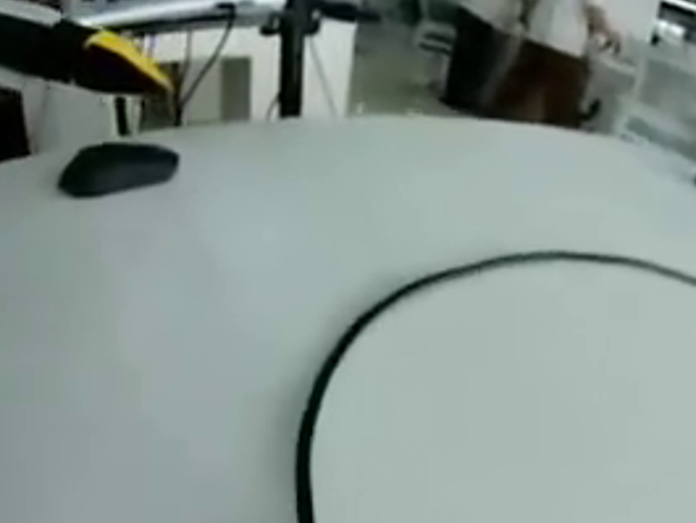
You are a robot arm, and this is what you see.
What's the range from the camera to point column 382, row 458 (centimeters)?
22.0 cm.
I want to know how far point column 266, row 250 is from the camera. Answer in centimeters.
36.2 cm.
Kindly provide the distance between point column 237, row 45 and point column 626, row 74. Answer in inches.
84.3 in.
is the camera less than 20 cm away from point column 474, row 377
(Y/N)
N.
